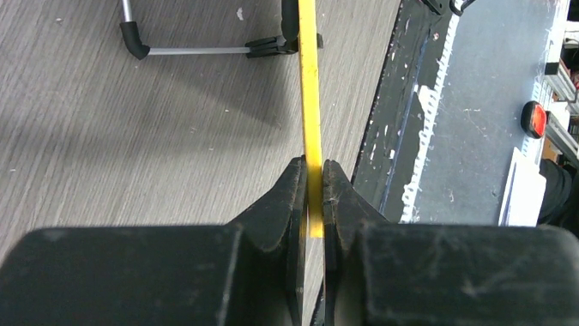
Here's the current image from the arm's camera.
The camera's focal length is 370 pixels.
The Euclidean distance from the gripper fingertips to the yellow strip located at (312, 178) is 3.1 cm.
